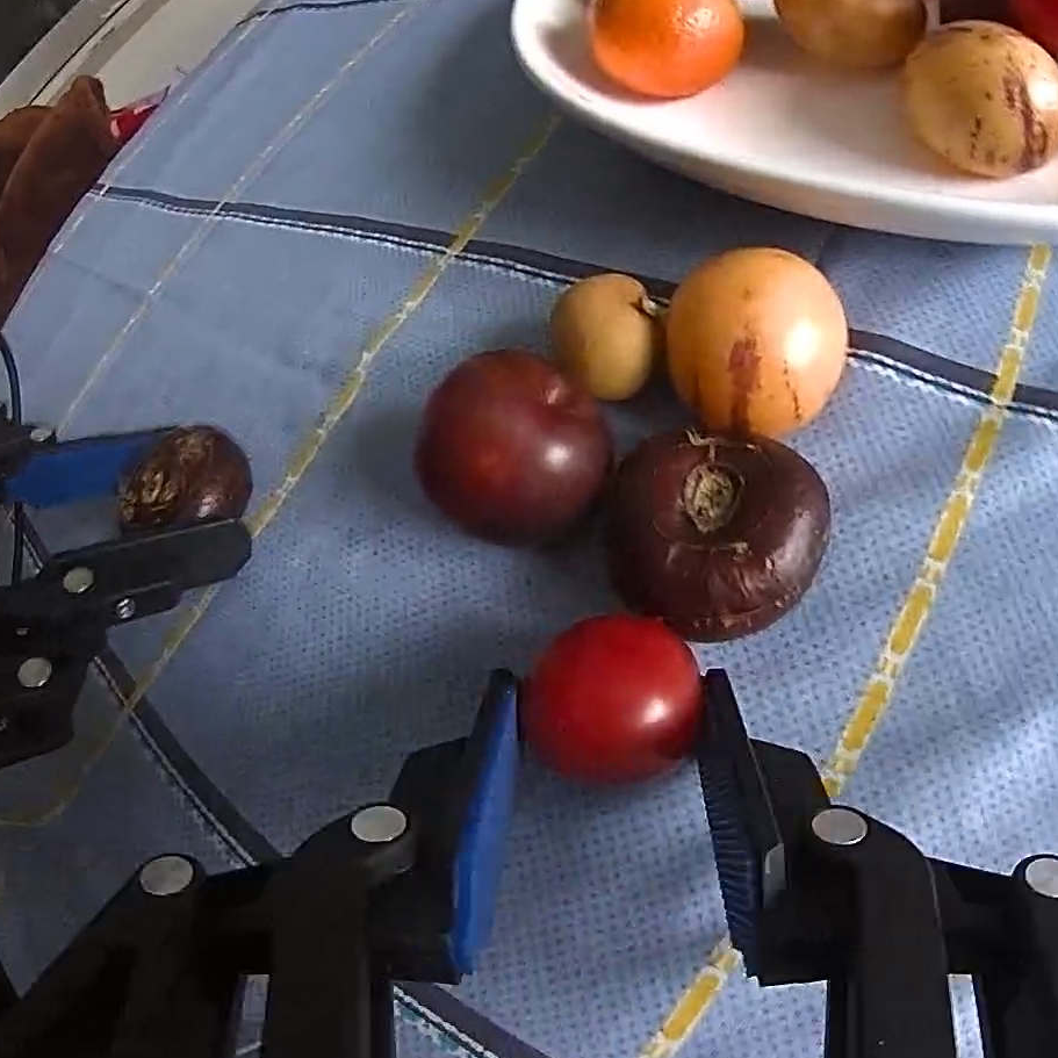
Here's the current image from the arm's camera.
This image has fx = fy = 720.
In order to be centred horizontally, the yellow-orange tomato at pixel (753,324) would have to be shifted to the left.
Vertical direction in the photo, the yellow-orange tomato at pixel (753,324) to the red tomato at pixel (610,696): down.
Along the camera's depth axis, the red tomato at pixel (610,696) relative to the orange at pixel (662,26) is closer.
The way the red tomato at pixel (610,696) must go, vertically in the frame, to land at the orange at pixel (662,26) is up.
